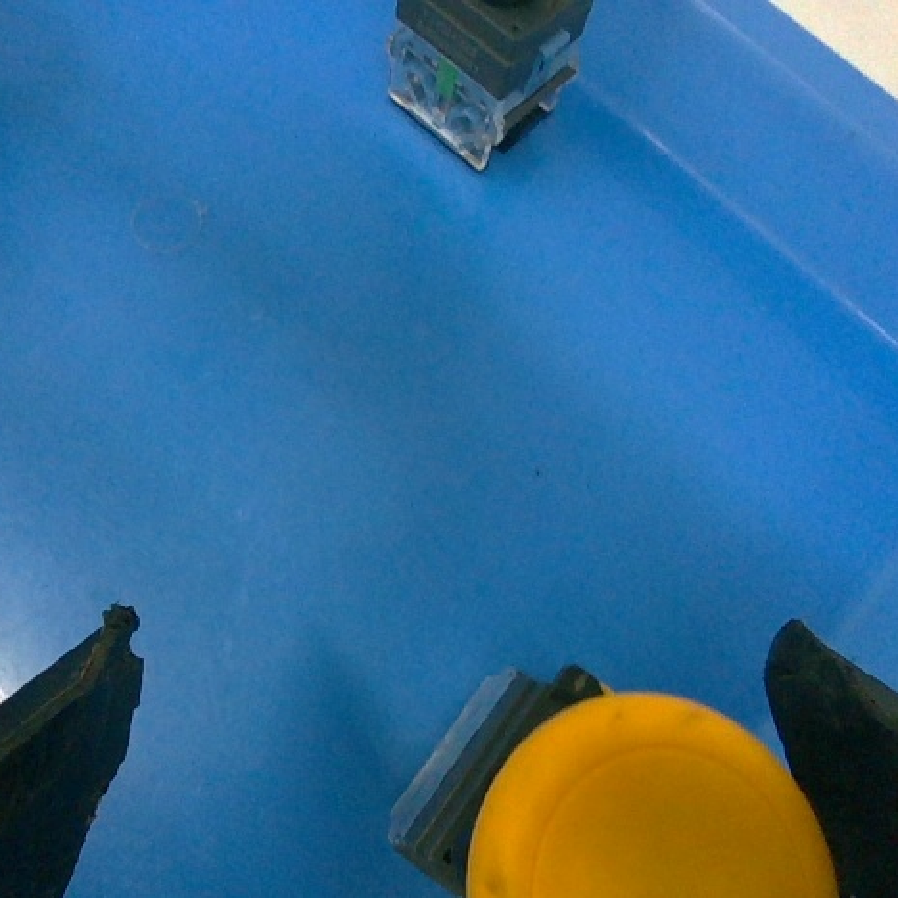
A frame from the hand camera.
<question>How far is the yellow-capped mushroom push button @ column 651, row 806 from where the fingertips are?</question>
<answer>Around 33 millimeters</answer>
